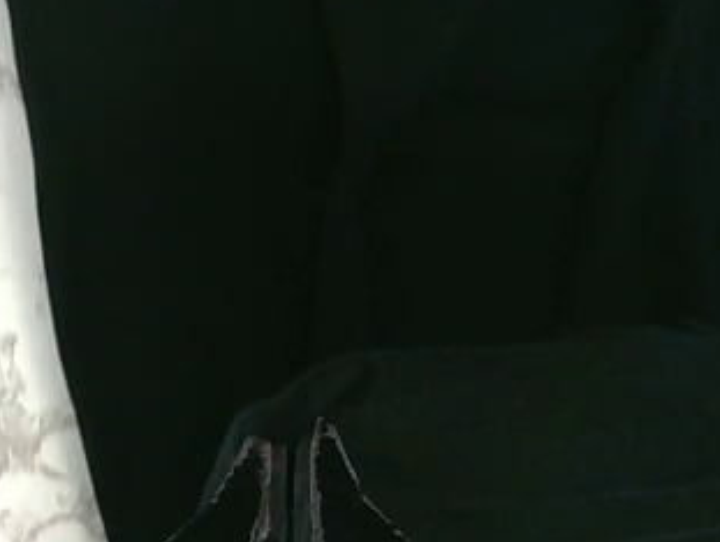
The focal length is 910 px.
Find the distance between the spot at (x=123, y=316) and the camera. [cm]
28.4 centimetres
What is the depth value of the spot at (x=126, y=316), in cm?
28.4 centimetres
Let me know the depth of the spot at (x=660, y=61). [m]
0.334 metres
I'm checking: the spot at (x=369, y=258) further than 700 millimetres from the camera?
No
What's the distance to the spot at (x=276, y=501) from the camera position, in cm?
10.5 centimetres
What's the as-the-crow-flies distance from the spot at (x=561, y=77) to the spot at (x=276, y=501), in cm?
25.0 centimetres
